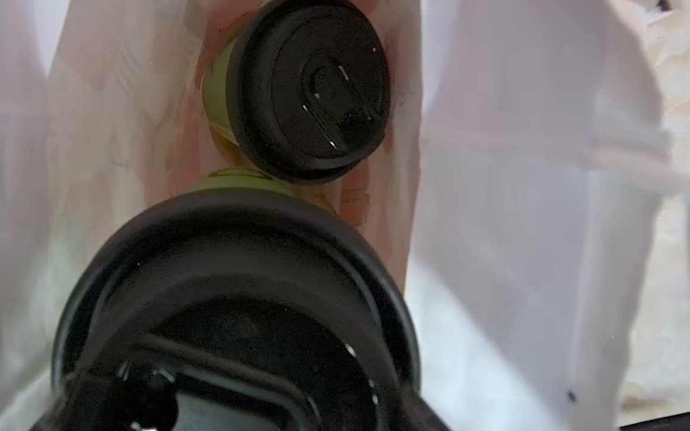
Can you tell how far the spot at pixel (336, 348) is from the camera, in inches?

3.3

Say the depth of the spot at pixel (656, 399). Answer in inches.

16.6

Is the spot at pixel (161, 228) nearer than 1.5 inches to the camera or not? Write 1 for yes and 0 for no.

0

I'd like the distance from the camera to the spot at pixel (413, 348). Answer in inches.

3.9

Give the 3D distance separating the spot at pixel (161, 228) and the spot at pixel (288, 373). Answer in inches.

1.5

